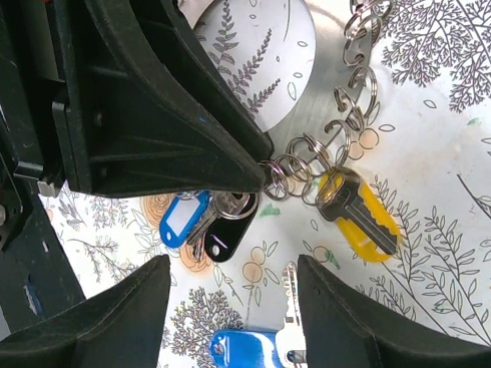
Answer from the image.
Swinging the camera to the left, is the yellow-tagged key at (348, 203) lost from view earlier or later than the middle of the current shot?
earlier
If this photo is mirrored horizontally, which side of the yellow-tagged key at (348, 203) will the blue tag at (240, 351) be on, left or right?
right
